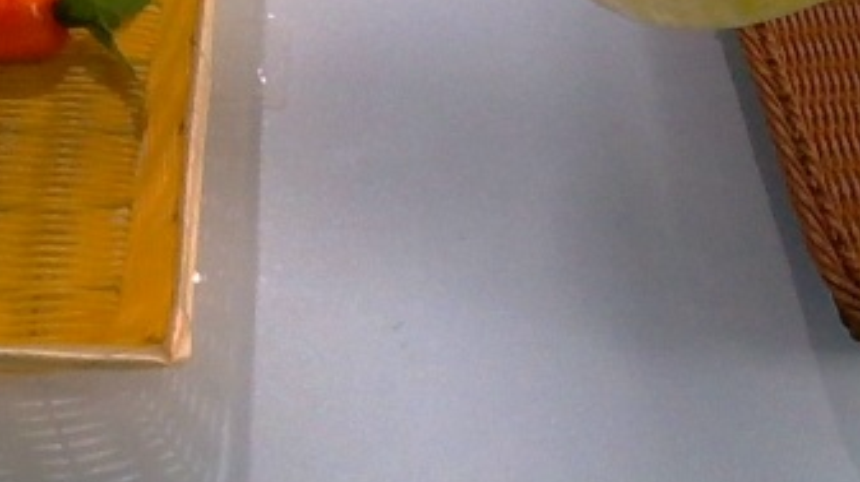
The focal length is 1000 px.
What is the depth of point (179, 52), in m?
0.468
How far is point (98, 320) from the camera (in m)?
0.426
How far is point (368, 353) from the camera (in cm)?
43.0
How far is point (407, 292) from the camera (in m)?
0.456
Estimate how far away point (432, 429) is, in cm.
44.0
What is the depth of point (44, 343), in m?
0.427
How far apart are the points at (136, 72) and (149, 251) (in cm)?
13.3
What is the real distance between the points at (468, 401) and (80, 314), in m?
0.173
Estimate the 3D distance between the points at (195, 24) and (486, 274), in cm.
17.9
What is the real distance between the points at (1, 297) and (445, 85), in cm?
24.1
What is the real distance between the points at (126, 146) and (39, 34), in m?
0.079
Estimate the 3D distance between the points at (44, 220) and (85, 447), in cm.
11.4
